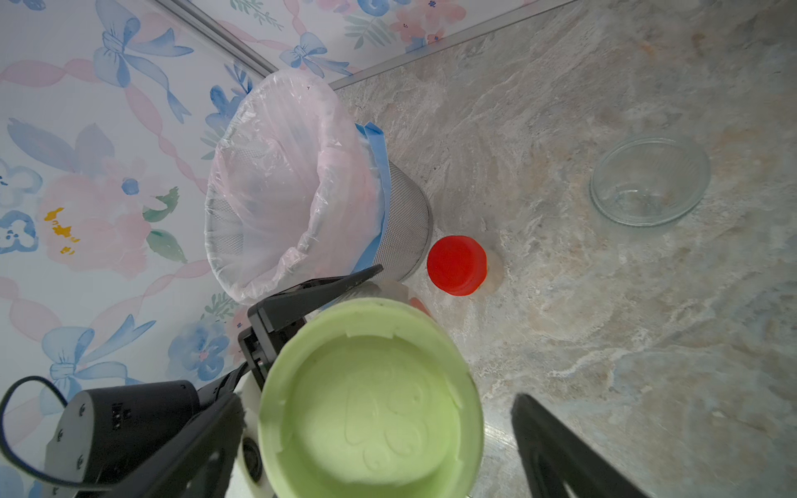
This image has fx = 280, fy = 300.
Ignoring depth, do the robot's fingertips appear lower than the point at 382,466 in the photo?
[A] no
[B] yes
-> [A] no
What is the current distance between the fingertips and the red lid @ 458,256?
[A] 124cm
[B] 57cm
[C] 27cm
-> [C] 27cm
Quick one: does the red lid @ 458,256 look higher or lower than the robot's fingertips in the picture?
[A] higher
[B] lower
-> [A] higher
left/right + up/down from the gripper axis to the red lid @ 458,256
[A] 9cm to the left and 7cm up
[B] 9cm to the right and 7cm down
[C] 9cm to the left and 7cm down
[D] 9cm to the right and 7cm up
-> [B] 9cm to the right and 7cm down
